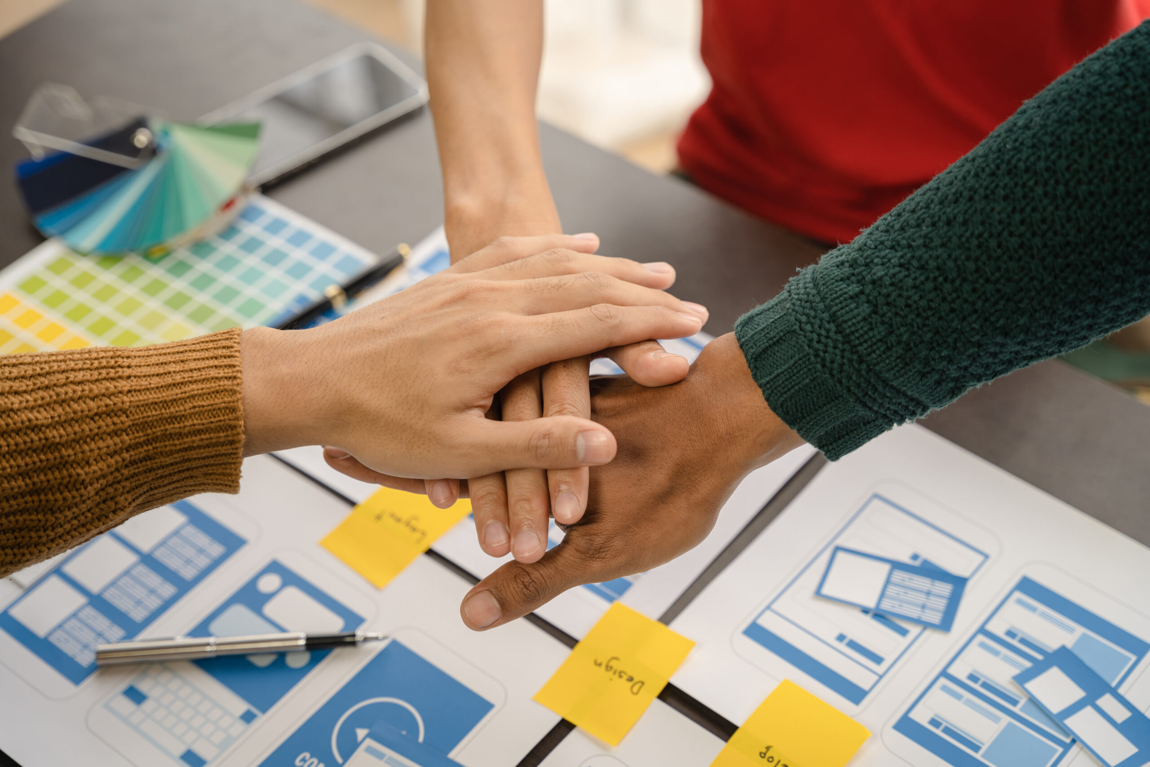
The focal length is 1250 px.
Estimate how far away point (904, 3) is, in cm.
78.5
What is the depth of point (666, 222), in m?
0.799
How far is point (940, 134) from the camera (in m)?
0.820
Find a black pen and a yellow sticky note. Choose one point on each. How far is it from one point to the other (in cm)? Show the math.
Black pen: pixel (227, 645), depth ≈ 60.8 cm
Yellow sticky note: pixel (614, 673), depth ≈ 60.1 cm
Offset across the image ≈ 18.9 cm
Depth offset = 60.8 - 60.1 = 0.7 cm
Total distance = sqrt(offset across the image^2 + depth offset^2) = sqrt(18.9^2 + 0.7^2) = 18.9 cm
